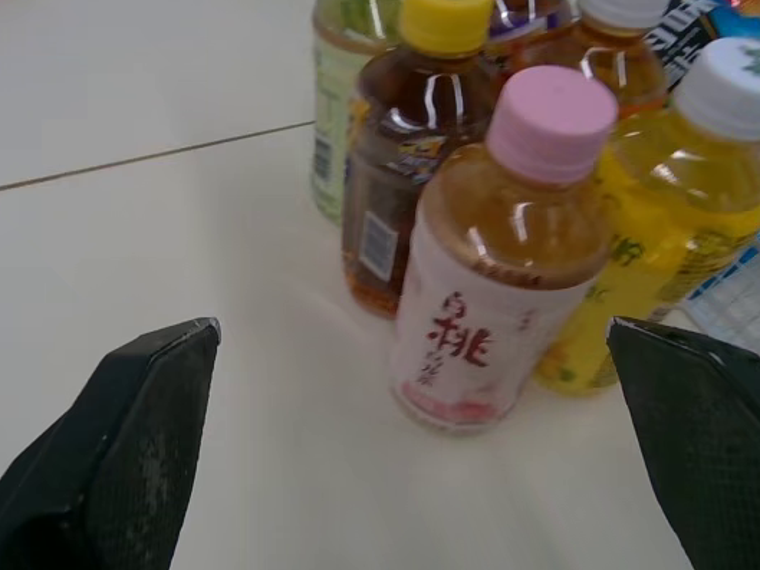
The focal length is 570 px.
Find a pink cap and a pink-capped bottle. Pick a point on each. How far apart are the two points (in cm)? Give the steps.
Pink cap: at (553, 121), depth ≈ 14.2 cm
Pink-capped bottle: at (512, 233), depth ≈ 16.3 cm
Offset across the image ≈ 2.7 cm
Depth offset = 16.3 − 14.2 = 2.1 cm
Total distance = √(offset across the image² + depth offset²) = √(2.7² + 2.1²) = 3.4 cm
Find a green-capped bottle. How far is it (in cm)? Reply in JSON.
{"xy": [355, 17], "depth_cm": 23.5}
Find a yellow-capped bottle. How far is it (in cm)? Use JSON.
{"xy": [425, 96], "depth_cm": 19.6}
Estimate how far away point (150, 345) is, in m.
0.081
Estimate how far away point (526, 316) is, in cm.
17.7
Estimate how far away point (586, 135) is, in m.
0.141
